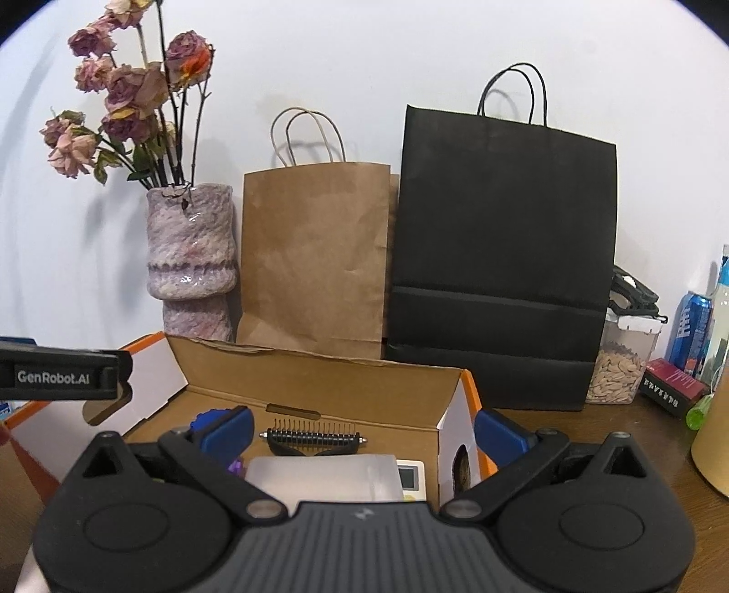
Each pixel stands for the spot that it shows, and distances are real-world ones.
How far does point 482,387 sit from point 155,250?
0.436 meters

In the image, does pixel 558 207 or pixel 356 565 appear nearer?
pixel 356 565

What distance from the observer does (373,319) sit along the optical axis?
1.326 ft

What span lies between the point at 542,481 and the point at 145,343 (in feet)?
1.199

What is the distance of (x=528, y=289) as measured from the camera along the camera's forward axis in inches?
13.02

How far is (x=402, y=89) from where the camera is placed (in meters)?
0.380

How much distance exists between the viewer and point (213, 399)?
0.343 metres

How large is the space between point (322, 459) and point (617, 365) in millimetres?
385

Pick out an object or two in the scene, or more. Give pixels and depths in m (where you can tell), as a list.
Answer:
- open orange-edged cardboard box (319, 378): 0.322 m
- flat grey-topped digital scale (326, 477): 0.165 m
- dark wooden counter (638, 438)
- black paper bag (506, 246): 0.325 m
- brown paper bag (315, 255): 0.400 m
- black comb-toothed grooming rake (315, 440): 0.270 m

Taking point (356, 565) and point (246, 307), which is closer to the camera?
point (356, 565)

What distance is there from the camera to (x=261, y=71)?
1.290ft

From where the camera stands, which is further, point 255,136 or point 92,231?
point 92,231

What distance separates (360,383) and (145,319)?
1.609ft

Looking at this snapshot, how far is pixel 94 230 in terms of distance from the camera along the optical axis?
52.1cm

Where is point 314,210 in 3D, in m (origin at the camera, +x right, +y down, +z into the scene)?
(-0.063, -0.146, 0.393)

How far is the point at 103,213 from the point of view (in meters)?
0.506

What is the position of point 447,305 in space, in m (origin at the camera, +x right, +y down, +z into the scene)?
(0.086, -0.026, 0.350)

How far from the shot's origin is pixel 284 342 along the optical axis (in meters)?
0.431
